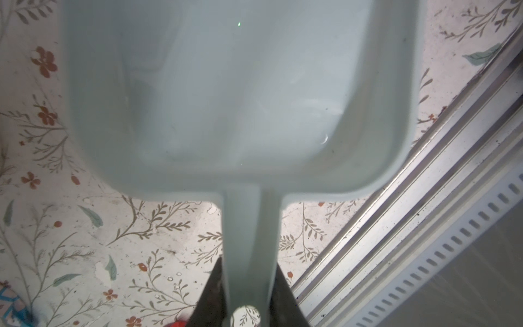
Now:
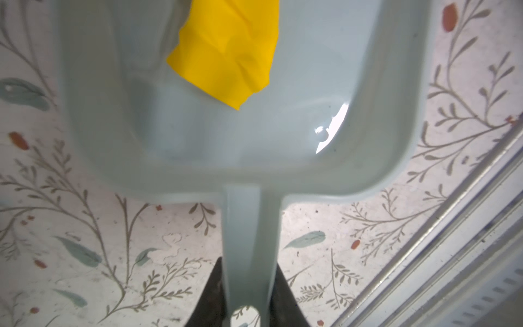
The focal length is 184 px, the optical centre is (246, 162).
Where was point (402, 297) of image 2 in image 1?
[356, 258]
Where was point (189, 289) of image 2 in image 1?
[188, 223]
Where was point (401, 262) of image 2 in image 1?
[356, 224]
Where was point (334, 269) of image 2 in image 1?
[305, 222]
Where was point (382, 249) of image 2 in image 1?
[342, 210]
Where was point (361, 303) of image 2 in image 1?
[323, 259]
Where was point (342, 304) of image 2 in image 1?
[309, 258]
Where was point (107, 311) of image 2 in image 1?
[117, 234]
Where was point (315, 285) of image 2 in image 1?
[288, 236]
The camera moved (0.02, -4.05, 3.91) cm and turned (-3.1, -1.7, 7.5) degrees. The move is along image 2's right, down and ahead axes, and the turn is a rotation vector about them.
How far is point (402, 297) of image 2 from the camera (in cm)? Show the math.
In image 1: (356, 258)
Lens distortion: small, but non-square pixels can throw off triangulation
Depth ≈ 16.0 cm
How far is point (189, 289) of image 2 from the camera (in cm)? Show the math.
In image 1: (188, 223)
Lens distortion: small, but non-square pixels can throw off triangulation
Depth ≈ 14.1 cm
